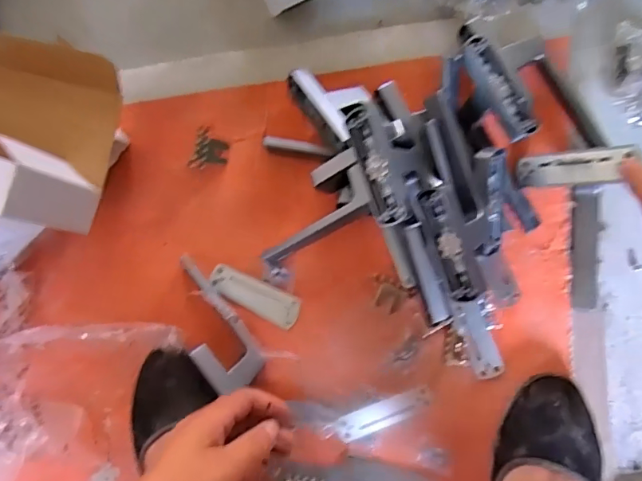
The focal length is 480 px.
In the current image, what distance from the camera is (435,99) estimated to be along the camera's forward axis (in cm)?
42.3

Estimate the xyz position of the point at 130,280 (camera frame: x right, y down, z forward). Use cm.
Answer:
(-20.8, 4.4, 52.4)

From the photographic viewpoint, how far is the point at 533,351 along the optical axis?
464mm

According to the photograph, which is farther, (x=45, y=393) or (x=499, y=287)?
(x=45, y=393)

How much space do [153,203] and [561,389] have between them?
1.428 feet

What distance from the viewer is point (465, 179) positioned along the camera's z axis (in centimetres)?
42.1

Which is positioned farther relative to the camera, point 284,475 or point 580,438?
point 284,475

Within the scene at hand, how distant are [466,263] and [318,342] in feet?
0.564

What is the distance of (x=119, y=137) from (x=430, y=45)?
12.92 inches

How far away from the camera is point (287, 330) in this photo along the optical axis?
1.581 ft

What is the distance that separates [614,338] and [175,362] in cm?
43.7

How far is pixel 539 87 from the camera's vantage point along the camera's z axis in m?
0.461

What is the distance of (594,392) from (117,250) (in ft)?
1.649

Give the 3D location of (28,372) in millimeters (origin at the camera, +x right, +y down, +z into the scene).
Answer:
(-313, 141, 513)

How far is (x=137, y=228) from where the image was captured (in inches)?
19.76

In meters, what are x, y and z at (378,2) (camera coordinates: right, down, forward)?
(0.058, -0.240, 0.483)

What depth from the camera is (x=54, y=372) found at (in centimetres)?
52.6

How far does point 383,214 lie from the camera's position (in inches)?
15.87

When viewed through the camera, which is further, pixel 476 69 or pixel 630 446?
pixel 630 446

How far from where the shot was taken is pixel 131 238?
1.657ft

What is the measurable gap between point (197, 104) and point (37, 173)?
7.04 inches
